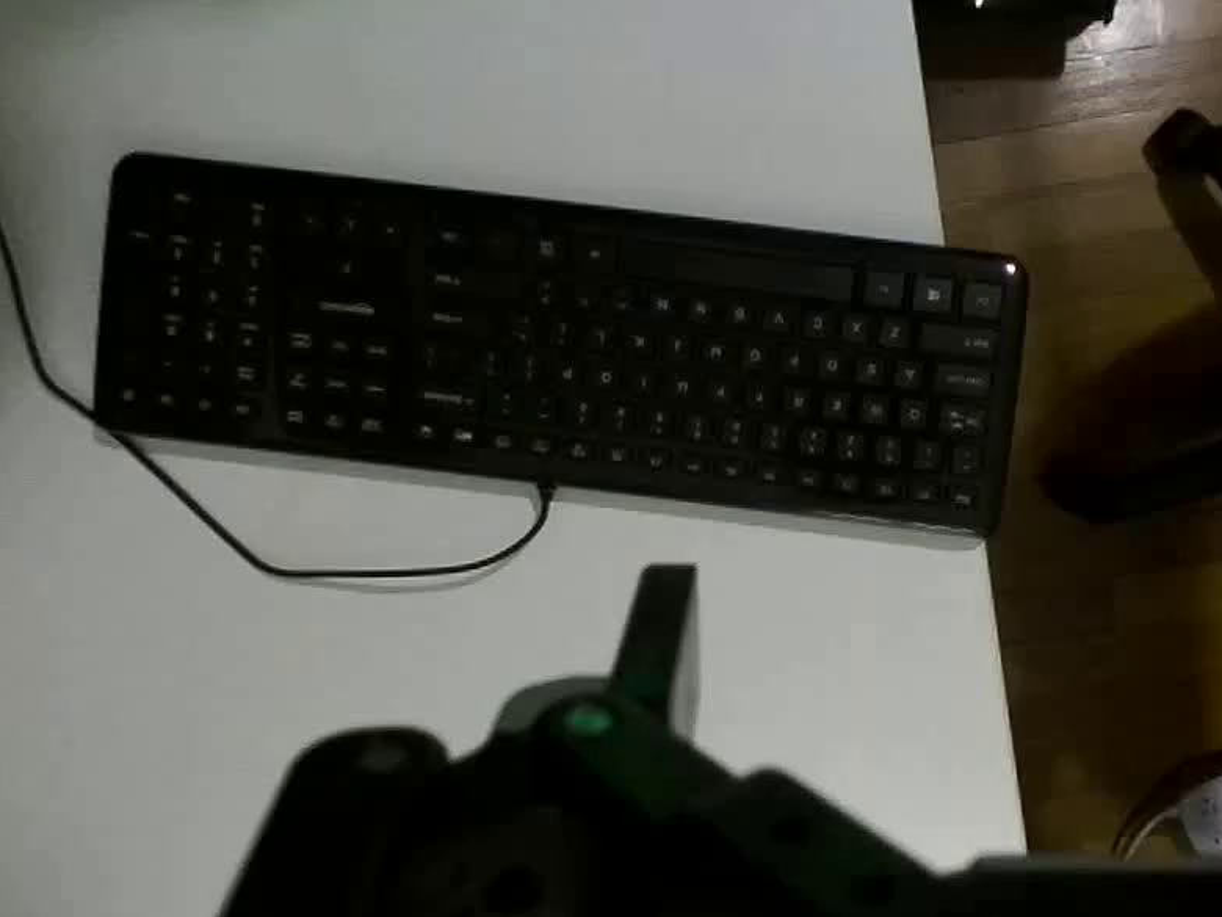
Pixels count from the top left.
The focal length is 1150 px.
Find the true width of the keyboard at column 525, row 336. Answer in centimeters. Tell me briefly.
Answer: The real width of the keyboard at column 525, row 336 is roughly 13 cm.
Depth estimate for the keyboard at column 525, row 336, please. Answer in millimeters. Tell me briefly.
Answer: The keyboard at column 525, row 336 is at a depth of 549 mm.
